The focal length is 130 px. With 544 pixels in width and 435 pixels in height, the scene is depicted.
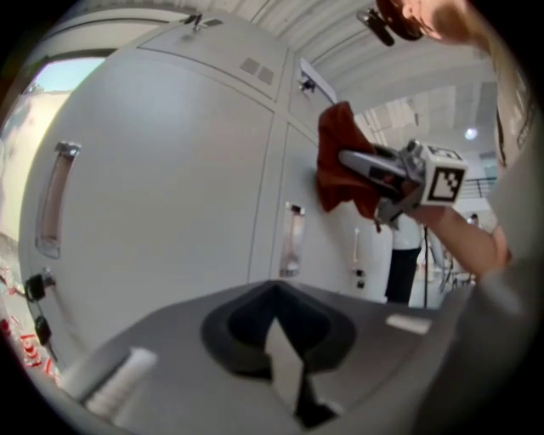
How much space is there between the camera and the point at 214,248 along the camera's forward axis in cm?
12.1

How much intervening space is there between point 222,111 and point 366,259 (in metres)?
0.636

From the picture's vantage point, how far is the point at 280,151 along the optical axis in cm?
18.1

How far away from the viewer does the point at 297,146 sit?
0.681 feet

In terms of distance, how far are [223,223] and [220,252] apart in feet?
0.102

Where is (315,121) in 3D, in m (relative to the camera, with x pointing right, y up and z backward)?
(0.102, 0.231, -0.258)

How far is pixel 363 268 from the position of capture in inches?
16.53

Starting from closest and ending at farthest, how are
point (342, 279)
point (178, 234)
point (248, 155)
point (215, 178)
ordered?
point (178, 234)
point (215, 178)
point (248, 155)
point (342, 279)

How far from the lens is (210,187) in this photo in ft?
0.397

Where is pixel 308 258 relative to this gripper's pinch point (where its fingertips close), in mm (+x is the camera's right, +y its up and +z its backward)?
(53, -17, -99)

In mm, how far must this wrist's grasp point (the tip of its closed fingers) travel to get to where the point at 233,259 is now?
56

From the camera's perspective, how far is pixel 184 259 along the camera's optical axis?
10.2cm

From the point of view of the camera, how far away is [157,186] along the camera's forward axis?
9.1 centimetres

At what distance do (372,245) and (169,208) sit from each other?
72.4 centimetres

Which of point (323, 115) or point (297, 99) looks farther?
point (297, 99)

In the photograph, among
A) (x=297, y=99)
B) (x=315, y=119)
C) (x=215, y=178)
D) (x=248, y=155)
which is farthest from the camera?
(x=315, y=119)

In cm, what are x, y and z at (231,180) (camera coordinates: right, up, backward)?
(-4.6, 4.1, -13.5)

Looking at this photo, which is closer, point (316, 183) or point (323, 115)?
point (323, 115)

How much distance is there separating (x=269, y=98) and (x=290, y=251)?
0.256 m

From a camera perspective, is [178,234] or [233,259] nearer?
[178,234]

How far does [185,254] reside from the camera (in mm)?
104

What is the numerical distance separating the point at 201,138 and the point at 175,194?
6.6cm

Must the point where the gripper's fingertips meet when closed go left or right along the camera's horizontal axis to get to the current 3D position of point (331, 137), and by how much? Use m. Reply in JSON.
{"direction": "right", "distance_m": 0.074}

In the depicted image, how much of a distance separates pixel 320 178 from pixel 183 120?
0.204 m

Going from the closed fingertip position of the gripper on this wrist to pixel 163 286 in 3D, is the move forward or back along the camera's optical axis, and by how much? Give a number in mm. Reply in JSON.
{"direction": "back", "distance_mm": 22}

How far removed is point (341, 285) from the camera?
29.2 centimetres

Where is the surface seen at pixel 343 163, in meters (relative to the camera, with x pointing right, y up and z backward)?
(0.106, 0.081, -0.169)
